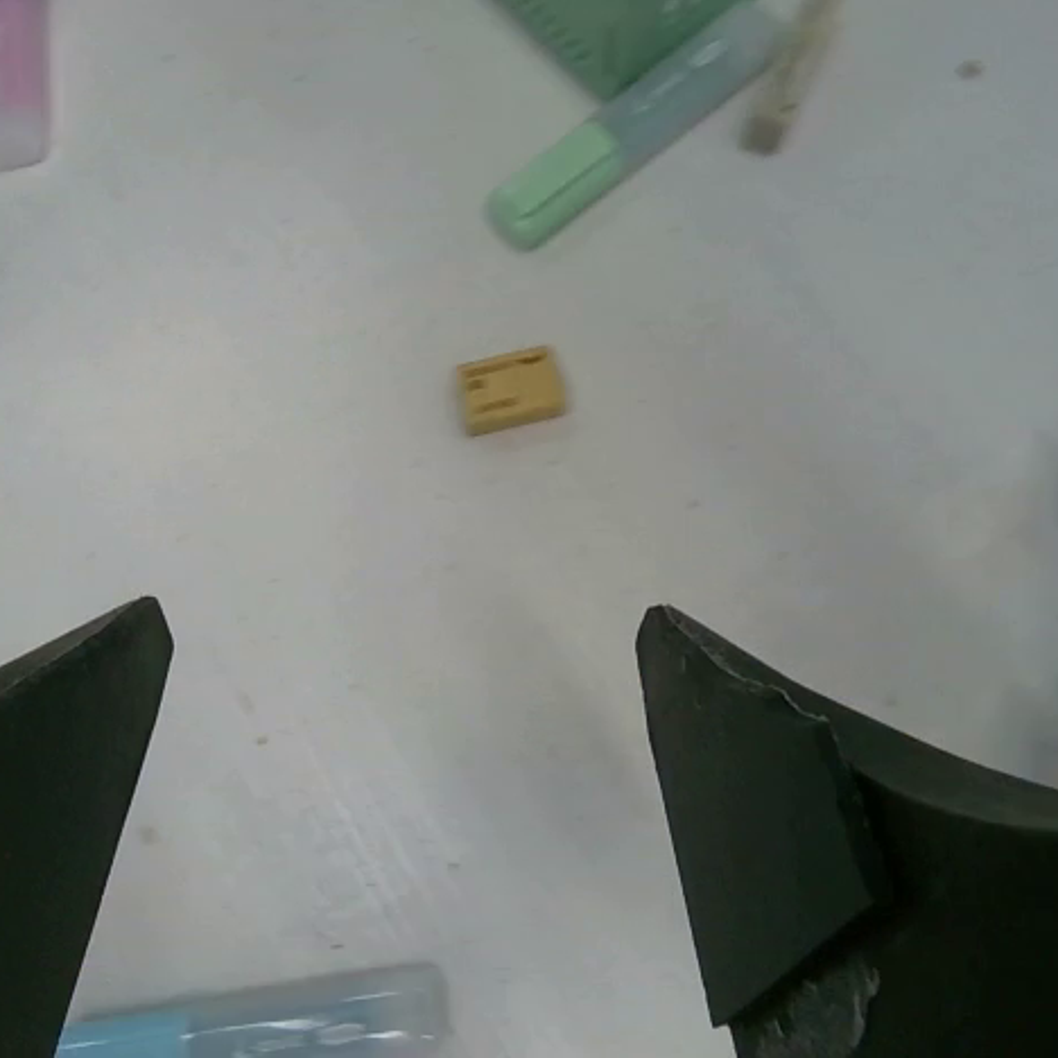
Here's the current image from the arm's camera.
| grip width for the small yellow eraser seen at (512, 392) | 2.4 cm |
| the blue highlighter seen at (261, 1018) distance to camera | 26.3 cm |
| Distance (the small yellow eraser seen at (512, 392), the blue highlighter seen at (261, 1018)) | 20.7 cm |
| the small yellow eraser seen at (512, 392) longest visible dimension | 3.6 cm |
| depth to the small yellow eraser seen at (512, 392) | 28.7 cm |
